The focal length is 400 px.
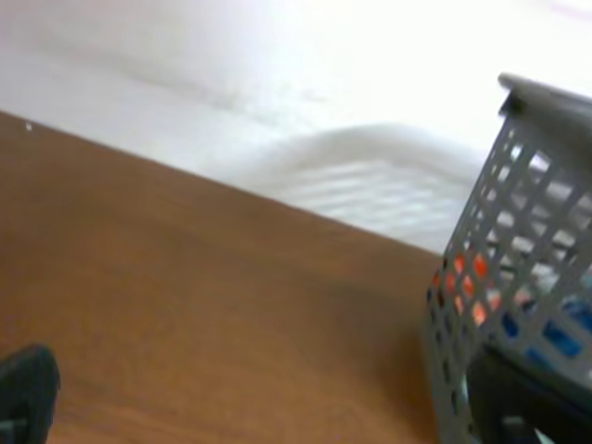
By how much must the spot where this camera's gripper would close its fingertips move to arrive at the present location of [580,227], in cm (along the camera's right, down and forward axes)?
(17.3, -3.1, 14.8)

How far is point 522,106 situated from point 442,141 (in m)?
0.24

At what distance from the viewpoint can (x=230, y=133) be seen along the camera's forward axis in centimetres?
59.7

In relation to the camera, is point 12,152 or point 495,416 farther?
point 12,152

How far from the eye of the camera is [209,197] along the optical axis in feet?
1.91

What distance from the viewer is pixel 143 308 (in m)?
0.38

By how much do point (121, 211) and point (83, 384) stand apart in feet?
0.81

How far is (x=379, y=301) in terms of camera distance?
49.7 centimetres

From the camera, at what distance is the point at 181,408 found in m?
0.31

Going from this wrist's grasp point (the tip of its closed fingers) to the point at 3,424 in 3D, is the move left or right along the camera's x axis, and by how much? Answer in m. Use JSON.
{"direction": "left", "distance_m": 0.050}

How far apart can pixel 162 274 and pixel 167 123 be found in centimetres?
27.7

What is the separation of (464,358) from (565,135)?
0.18 meters

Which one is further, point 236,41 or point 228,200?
point 228,200

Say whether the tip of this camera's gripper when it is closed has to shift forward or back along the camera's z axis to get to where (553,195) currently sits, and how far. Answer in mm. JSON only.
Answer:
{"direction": "forward", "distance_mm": 177}

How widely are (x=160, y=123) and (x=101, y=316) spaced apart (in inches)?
13.50

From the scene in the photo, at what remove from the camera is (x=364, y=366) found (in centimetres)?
40.1

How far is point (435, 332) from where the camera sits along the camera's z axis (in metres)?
0.41

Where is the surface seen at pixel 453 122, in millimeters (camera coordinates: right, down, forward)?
(212, -134, 552)

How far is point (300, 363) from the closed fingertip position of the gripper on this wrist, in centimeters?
30.1

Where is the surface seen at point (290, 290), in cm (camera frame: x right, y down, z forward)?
(-0.7, 7.9, 46.3)

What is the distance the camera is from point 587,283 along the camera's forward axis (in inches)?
9.03

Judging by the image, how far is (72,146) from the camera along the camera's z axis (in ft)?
1.95

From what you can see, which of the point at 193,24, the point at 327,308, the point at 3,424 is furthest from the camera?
the point at 193,24

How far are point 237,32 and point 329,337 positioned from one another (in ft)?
1.32

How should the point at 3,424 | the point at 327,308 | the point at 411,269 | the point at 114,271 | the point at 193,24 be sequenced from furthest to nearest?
the point at 411,269 → the point at 193,24 → the point at 327,308 → the point at 114,271 → the point at 3,424

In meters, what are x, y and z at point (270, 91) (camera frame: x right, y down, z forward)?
(-0.036, -0.182, 0.561)

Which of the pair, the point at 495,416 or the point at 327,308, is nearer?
the point at 495,416
